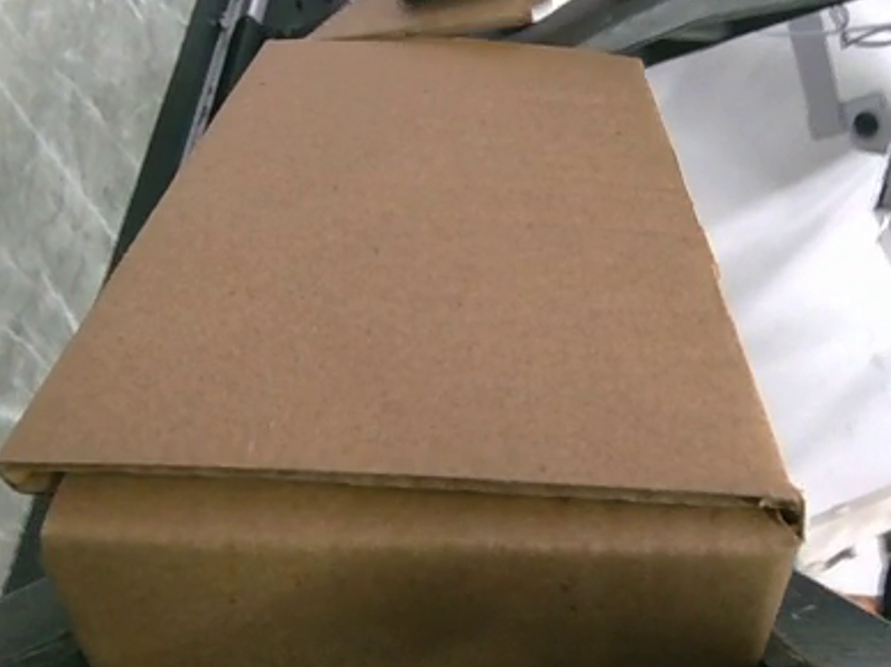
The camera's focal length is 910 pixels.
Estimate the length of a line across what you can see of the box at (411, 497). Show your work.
Physical size ~ 5.8 cm
Opposite edges: (74, 623), (747, 372)
Apparent size = sqrt((747 - 74)**2 + (623 - 372)**2) = 718 px
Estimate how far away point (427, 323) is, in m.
0.081
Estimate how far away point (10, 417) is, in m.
0.333
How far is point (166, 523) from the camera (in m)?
0.064
